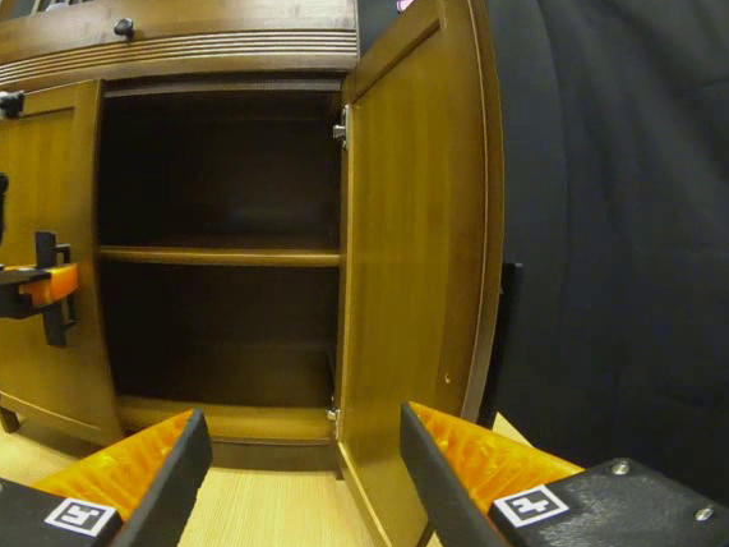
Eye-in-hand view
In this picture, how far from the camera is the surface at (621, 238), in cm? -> Approx. 89.7 centimetres
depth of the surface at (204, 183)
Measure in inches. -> Approx. 30.4 inches
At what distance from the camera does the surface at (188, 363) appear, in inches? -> Approx. 29.2 inches
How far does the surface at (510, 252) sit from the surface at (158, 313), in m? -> Approx. 0.847 metres
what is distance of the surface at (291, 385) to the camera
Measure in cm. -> Approx. 69.4 centimetres
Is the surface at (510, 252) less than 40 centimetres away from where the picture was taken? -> No
